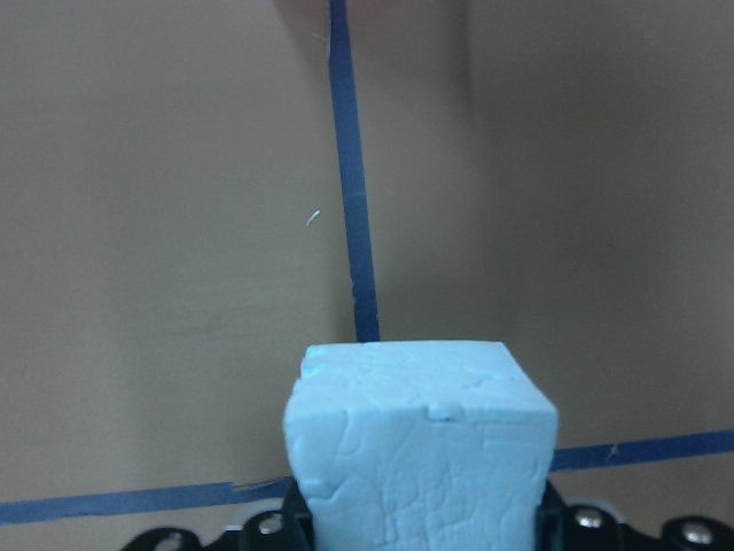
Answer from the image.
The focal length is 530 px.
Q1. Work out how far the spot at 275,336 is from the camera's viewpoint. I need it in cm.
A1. 22.4

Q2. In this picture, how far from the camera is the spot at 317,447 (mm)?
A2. 120

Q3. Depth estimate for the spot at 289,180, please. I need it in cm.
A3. 21.9

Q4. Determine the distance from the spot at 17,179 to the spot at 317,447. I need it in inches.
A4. 7.2

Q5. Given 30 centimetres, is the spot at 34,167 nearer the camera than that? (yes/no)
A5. yes

